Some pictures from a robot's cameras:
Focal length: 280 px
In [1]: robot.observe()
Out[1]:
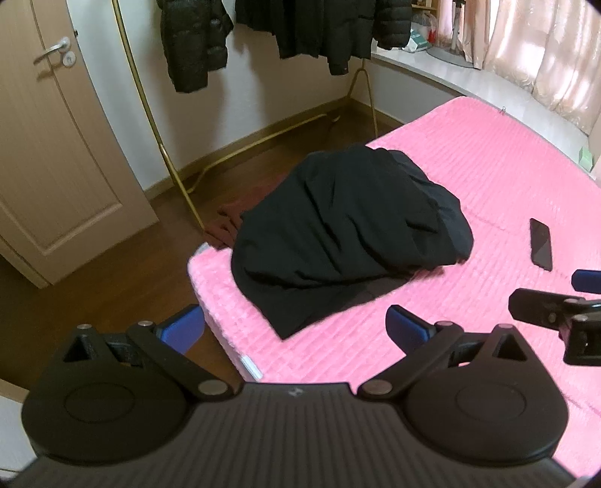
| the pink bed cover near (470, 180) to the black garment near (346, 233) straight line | 466 mm. |
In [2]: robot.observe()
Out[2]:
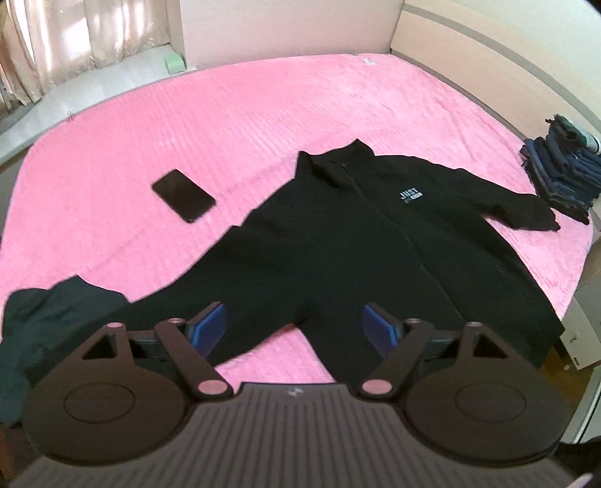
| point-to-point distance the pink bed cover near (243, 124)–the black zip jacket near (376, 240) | 526 mm. |
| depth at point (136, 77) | 1040 mm. |
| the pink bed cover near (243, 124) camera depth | 779 mm. |
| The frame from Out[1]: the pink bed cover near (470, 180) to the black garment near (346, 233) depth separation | 164 mm. |
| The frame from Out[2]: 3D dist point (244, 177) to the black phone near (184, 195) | 145 mm. |
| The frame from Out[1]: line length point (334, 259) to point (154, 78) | 1100 mm. |
